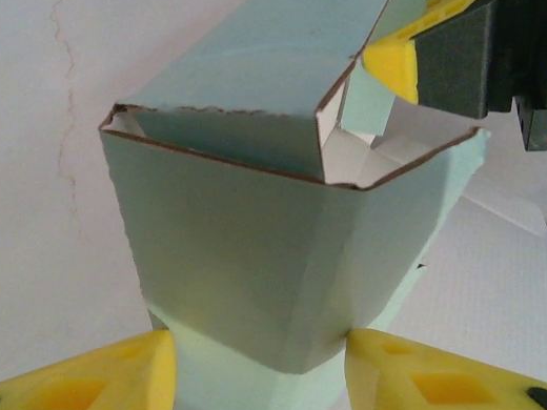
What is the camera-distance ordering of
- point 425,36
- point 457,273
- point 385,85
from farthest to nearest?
1. point 457,273
2. point 385,85
3. point 425,36

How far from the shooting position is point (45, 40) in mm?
265

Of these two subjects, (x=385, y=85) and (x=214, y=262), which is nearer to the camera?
(x=214, y=262)

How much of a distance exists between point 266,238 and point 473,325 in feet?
0.721

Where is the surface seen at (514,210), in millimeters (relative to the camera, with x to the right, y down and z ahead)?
(168, 4, 295)

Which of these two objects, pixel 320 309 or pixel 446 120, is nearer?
pixel 320 309

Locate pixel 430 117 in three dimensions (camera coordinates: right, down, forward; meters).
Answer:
(0.120, -0.067, 0.320)

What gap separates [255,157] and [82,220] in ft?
0.588

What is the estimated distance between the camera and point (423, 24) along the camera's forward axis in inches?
7.94

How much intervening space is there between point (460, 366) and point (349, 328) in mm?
25

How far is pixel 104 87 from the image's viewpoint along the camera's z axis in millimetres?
259

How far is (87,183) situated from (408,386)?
0.205 metres

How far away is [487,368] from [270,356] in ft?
0.131

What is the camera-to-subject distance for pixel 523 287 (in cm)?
26.4

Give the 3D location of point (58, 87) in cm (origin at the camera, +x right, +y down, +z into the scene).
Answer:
(-13.5, -7.3, 25.0)

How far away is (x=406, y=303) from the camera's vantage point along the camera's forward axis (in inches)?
9.37

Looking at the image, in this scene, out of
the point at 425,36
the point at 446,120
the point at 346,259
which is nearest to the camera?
the point at 346,259

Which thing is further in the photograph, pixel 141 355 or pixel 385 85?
pixel 385 85

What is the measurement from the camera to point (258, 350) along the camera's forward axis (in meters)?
0.087

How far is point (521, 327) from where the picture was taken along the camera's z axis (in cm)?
25.0

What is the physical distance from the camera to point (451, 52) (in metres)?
0.196

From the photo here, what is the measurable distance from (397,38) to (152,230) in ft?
0.590

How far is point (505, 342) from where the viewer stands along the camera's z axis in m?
0.242
